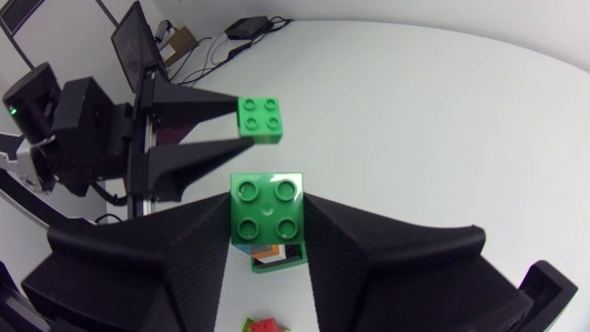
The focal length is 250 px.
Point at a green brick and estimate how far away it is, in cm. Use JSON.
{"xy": [260, 110], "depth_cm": 19.2}
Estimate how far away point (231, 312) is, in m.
0.301
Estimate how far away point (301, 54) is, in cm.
71.9
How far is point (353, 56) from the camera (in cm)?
59.0
